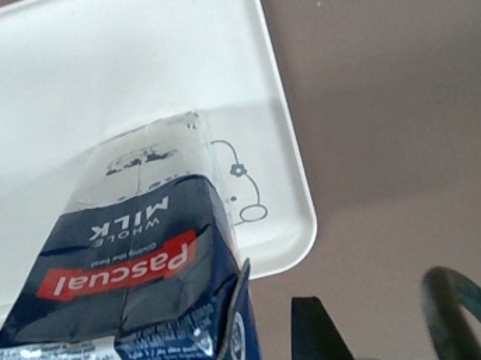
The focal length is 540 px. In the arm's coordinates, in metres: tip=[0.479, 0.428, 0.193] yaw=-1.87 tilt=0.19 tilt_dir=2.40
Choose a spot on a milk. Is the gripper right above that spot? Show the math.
Milk: at (135, 311)
Spot straight below the gripper: (131, 307)
Offset right in the image ~ 0.002 m
Offset up in the image ~ 0.001 m
Image right, in the arm's axes = (cos(yaw), sin(yaw)) = (cos(-1.87), sin(-1.87)) = (-0.295, -0.956)
Image up, in the arm's axes = (-sin(yaw), cos(yaw)) = (0.956, -0.295)
Move = offset right * image right + offset up * image up = 0.002 * (-0.295, -0.956) + 0.001 * (0.956, -0.295) = (0.000, -0.002) m
New position = tip + move = (0.479, 0.428) + (0.000, -0.002) = (0.479, 0.426) m
Distance to move = sqrt(0.000**2 + (-0.002)**2) = 0.002 m
Lined up (within 0.02 m)? 0.002 < 0.02, so yes
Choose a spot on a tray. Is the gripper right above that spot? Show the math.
Tray: at (39, 143)
Spot straight below the gripper: (131, 307)
Offset right in the image ~ -0.084 m
Offset up in the image ~ -0.015 m, ignoring height (the point only appears above the landing spot because of the viewpoint)
Image right, in the arm's axes = (cos(yaw), sin(yaw)) = (cos(-1.87), sin(-1.87)) = (-0.295, -0.956)
Image up, in the arm's axes = (-sin(yaw), cos(yaw)) = (0.956, -0.295)
Move = offset right * image right + offset up * image up = -0.084 * (-0.295, -0.956) + (-0.015) * (0.956, -0.295) = (0.010, 0.085) m
New position = tip + move = (0.479, 0.428) + (0.010, 0.085) = (0.489, 0.513) m
Distance to move = sqrt(0.010**2 + 0.085**2) = 0.086 m
Lined up (within 0.02 m)? 0.086 >= 0.02, so no
